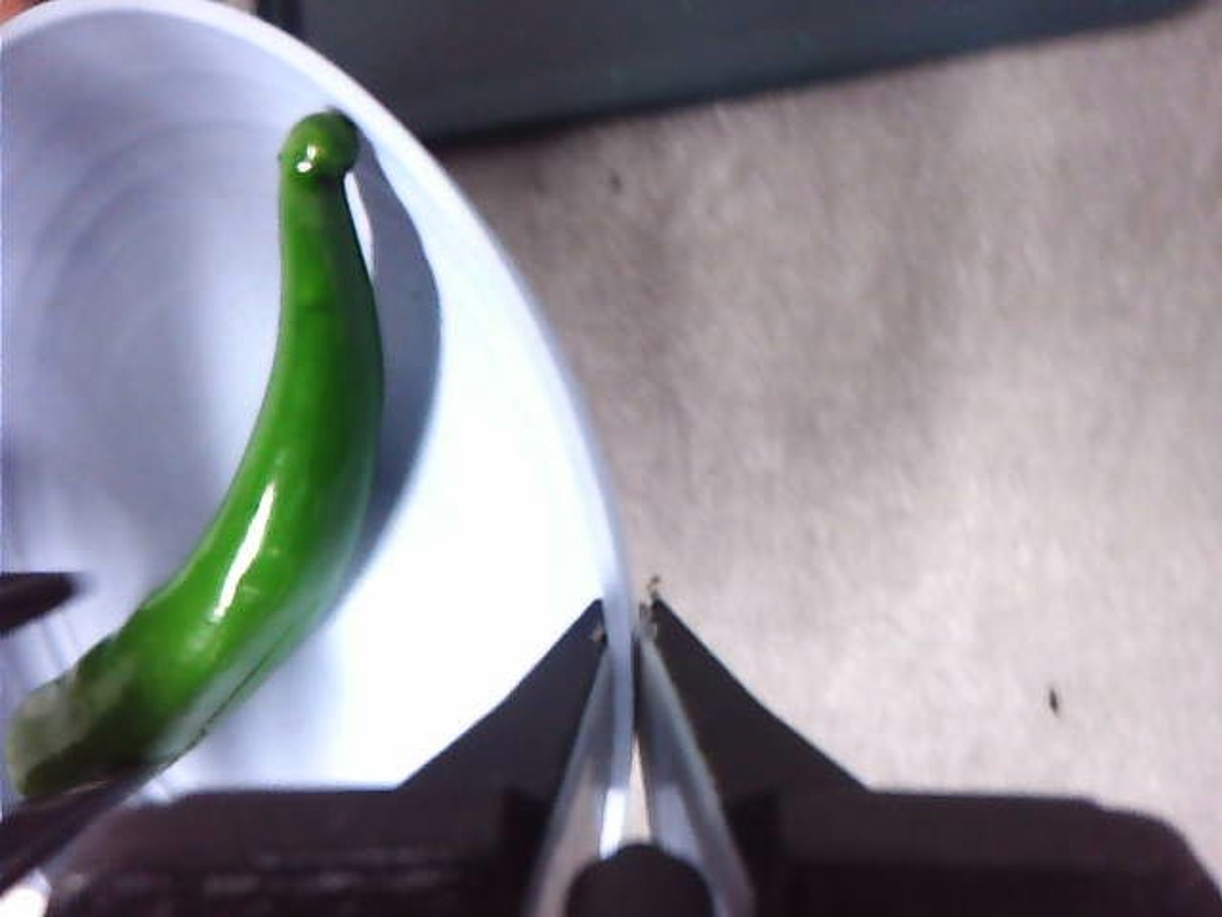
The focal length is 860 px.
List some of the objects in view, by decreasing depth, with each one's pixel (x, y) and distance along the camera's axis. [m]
dark plastic tray: [447, 67]; 0.247 m
green chili pepper: [275, 554]; 0.148 m

